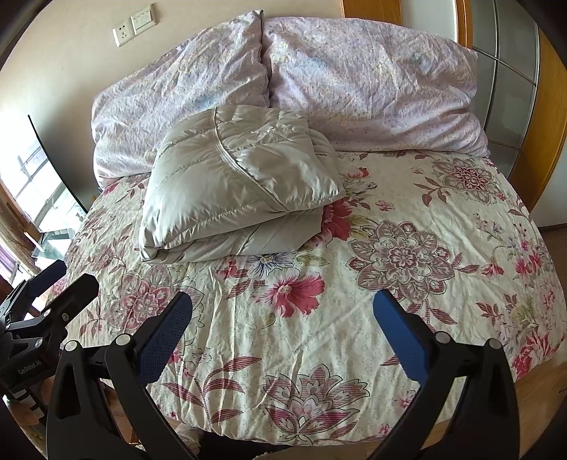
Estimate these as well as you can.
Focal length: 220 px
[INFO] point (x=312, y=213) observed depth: 30 cm
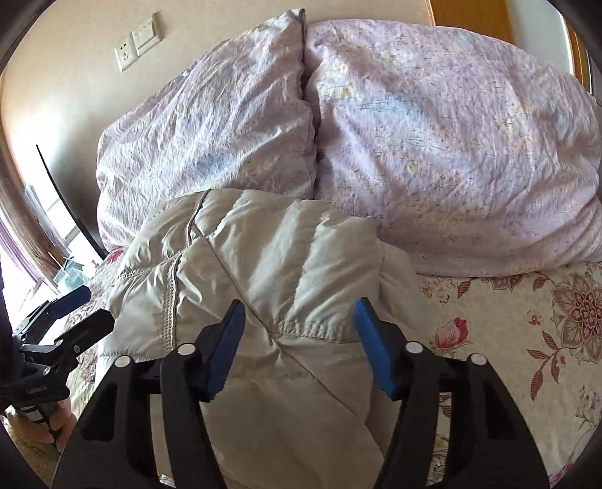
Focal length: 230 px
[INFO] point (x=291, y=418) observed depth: 9 cm
